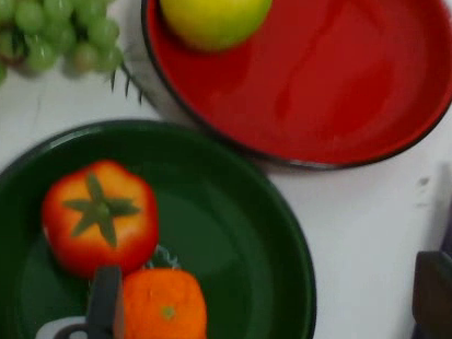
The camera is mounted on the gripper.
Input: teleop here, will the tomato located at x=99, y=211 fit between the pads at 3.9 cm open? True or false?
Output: false
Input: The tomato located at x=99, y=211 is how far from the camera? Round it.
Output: 39 cm
